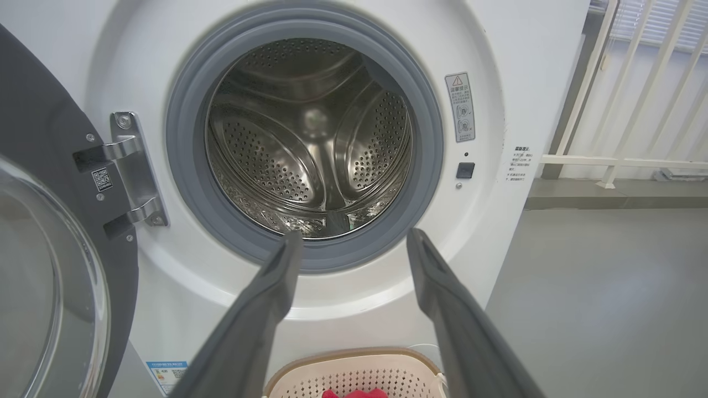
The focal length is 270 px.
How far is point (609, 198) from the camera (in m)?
1.27
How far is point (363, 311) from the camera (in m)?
0.41
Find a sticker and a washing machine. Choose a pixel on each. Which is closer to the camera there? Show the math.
Sticker: pixel (459, 108), depth ≈ 30.9 cm
Washing machine: pixel (498, 43), depth ≈ 26.8 cm
Comparison: 26.8 < 30.9
Closer to the camera: washing machine
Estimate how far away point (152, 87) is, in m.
0.26
